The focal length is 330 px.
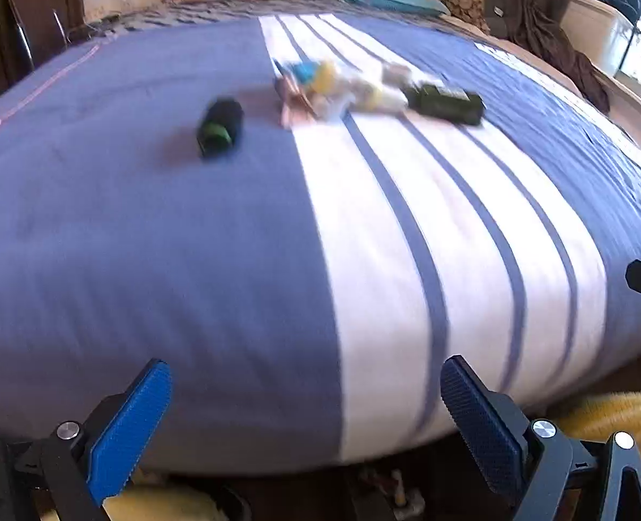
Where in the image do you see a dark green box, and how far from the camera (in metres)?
[443, 103], 0.261 metres

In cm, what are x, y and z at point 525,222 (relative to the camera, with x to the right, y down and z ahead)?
(12.9, -2.4, 17.9)

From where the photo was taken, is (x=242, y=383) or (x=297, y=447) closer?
(x=242, y=383)

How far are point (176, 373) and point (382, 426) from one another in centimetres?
10.6

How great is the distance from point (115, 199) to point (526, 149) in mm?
330

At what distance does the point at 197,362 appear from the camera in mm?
127

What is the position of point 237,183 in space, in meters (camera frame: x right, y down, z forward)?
(-0.046, -0.044, 0.179)

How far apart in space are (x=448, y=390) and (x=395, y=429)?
0.256ft

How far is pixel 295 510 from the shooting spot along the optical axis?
43.3 cm

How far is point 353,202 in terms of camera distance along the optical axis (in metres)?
0.175

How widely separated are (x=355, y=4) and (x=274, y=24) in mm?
898

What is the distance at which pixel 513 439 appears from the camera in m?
0.059

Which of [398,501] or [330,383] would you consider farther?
[398,501]

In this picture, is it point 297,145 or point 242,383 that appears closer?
point 242,383

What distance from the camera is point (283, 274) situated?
0.144 m

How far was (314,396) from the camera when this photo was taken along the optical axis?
0.454 ft

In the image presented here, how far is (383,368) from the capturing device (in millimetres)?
141

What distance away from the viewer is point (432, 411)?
0.521 ft
